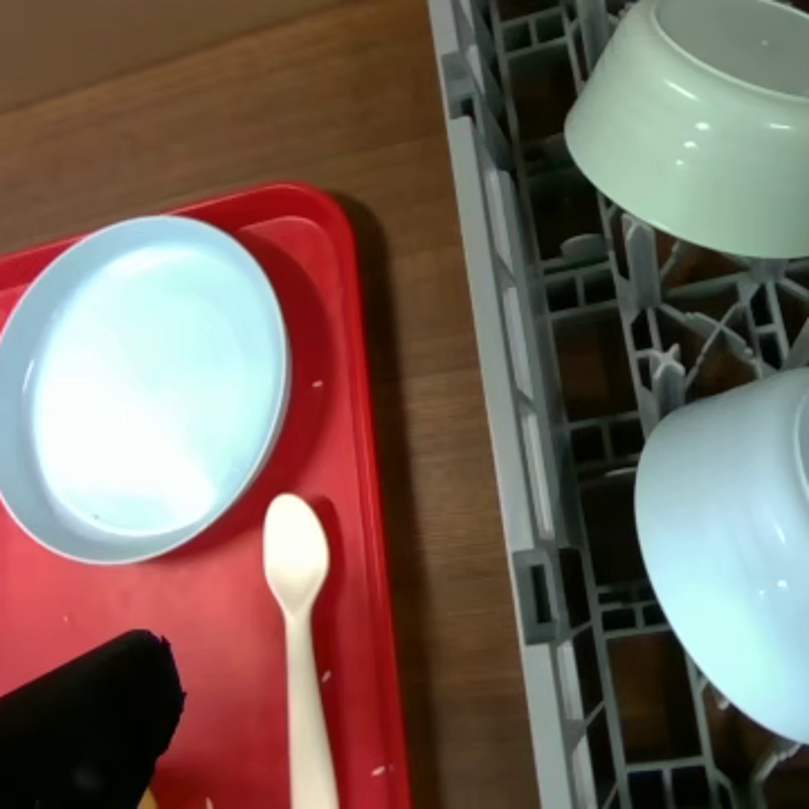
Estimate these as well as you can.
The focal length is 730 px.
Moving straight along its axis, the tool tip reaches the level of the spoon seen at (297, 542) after 21.8cm.
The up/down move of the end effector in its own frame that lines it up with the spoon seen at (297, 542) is 13.5cm down.
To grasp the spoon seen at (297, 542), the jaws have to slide left.
